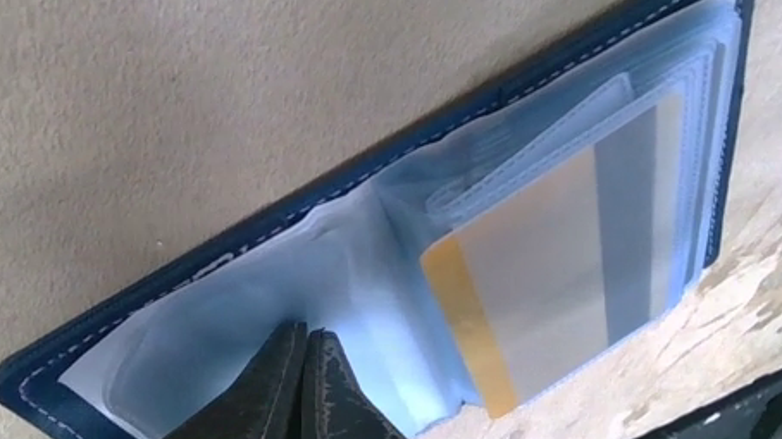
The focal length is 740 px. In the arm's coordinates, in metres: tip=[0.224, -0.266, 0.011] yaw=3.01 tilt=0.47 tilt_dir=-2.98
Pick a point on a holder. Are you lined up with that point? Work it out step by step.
Holder: pixel (707, 24)
Going straight down, the gripper lands at: (294, 321)
Error right in the picture ≈ 0.081 m
Error up in the picture ≈ 0.054 m
Picture right, in the arm's axes = (cos(yaw), sin(yaw)) = (cos(3.01), sin(3.01)) = (-0.991, 0.131)
Picture up, in the arm's axes = (-sin(yaw), cos(yaw)) = (-0.131, -0.991)
Move = error right * picture right + error up * picture up = 0.081 * (-0.991, 0.131) + 0.054 * (-0.131, -0.991) = (-0.087, -0.043) m
Goal = tip + move = (0.224, -0.266) + (-0.087, -0.043) = (0.137, -0.309) m
Distance to move = sqrt((-0.087)^2 + (-0.043)^2) = 0.097 m
Lined up (within 0.02 m)? 0.097 >= 0.02, so no
